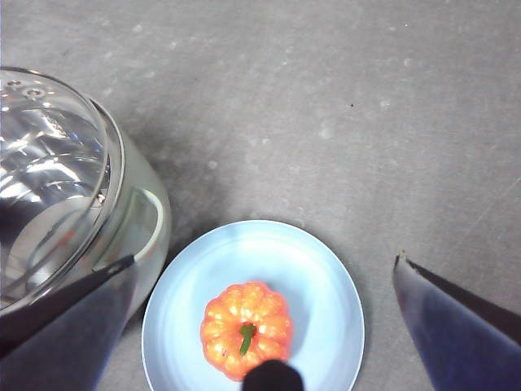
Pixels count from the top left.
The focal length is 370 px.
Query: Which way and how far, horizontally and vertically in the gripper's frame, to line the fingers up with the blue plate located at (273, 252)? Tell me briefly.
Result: Move 0.8 cm right and 12.2 cm down.
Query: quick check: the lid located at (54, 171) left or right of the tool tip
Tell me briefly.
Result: Left!
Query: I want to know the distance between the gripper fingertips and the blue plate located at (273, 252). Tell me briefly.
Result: Around 24.9 cm, I'd say.
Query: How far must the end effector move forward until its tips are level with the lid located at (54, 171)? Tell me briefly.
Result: About 27.1 cm.
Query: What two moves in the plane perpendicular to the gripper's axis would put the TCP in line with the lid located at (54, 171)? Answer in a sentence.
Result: It's 23.2 cm left and 5.1 cm down in the gripper's frame.
